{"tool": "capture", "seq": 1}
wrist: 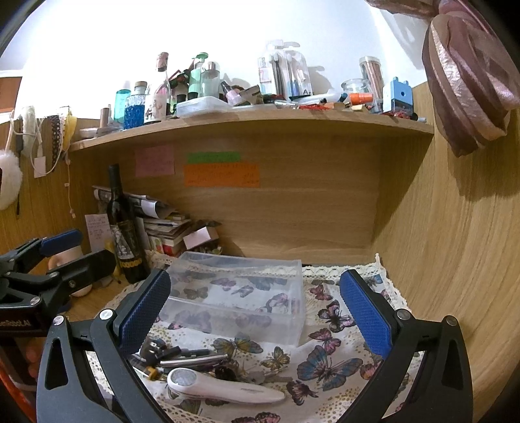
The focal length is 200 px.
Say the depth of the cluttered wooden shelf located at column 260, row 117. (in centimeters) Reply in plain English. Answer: Looks like 24.9 cm.
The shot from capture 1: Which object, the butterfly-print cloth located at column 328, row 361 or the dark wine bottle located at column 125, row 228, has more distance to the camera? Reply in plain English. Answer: Farther: the dark wine bottle
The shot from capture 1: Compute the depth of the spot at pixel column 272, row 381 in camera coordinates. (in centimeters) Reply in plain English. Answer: 20.5 cm, roughly.
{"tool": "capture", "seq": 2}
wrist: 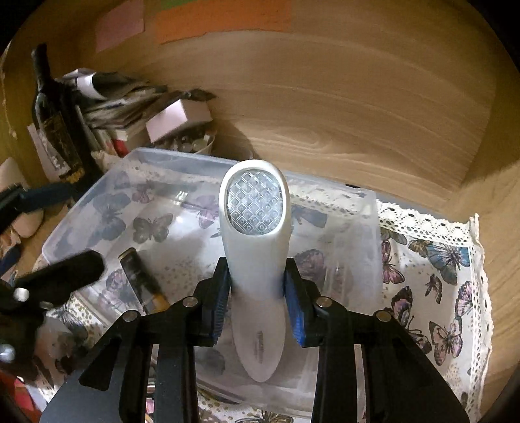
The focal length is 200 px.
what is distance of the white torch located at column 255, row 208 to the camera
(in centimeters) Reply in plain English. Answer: It's 10.3 cm away.
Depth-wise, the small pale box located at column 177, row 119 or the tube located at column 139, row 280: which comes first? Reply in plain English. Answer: The tube is in front.
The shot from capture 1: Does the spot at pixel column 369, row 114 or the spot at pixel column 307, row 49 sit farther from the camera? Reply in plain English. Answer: The spot at pixel column 307, row 49.
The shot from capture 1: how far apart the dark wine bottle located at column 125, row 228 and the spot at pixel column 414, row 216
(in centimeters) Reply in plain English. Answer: Close to 59.0 cm.
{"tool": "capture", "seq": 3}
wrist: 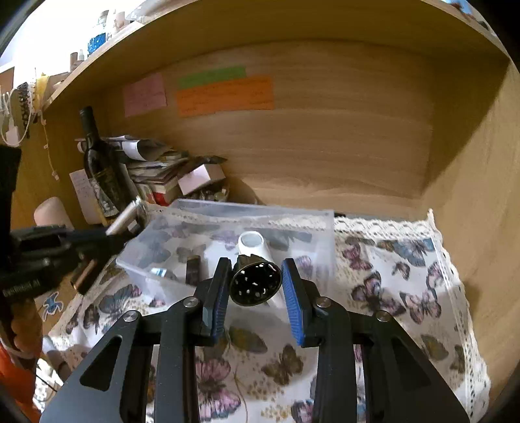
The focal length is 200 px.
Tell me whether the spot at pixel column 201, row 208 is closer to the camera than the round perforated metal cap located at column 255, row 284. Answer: No.
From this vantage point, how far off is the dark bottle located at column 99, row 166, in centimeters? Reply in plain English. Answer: 27.5 cm, roughly.
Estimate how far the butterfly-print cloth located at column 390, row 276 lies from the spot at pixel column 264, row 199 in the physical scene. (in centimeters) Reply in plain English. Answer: 29.7 cm or so.
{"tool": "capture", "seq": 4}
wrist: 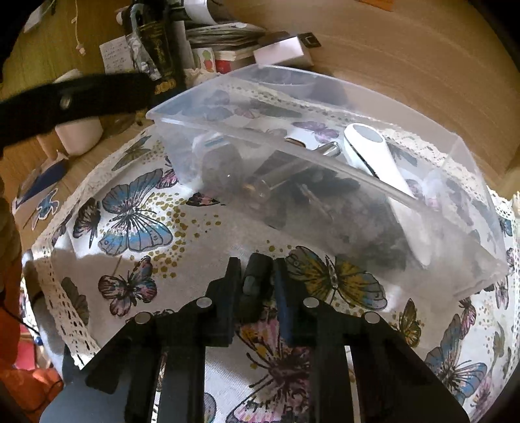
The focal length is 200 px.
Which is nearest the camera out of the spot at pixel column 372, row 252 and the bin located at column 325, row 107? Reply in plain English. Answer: The nearer one is the spot at pixel column 372, row 252.
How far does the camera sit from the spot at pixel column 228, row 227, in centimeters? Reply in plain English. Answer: Maybe 14.3 cm.
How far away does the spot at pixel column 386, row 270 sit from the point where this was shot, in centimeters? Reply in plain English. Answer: Its depth is about 10.8 cm.
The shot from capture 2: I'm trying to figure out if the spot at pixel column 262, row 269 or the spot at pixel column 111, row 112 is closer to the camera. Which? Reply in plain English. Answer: That would be the spot at pixel column 262, row 269.
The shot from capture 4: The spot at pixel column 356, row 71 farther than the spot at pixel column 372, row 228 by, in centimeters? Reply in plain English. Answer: 13.8 cm behind.
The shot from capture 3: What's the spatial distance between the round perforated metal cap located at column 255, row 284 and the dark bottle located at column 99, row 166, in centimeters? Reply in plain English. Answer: It's about 35.2 cm.
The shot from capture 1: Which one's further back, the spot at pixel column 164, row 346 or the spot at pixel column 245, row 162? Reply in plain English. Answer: The farther one is the spot at pixel column 245, row 162.
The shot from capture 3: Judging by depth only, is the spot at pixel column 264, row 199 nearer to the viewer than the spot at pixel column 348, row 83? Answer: No.
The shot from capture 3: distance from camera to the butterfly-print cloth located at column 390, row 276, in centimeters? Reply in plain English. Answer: Looks like 23.3 cm.
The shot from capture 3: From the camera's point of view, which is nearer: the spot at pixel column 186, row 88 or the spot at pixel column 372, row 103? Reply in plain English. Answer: The spot at pixel column 372, row 103 is closest.
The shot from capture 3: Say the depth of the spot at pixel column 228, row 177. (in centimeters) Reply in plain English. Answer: Roughly 43.1 cm from the viewpoint.
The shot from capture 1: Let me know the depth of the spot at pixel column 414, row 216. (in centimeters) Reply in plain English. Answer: Somewhere near 28.4 cm.
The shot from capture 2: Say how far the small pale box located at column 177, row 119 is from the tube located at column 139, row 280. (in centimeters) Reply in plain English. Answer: They're about 19.4 cm apart.
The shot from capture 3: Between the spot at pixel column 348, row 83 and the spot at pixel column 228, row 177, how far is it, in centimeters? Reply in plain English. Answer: 31.0 cm
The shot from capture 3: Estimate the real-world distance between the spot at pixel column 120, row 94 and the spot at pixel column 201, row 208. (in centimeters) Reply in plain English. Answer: It's about 40.3 cm.
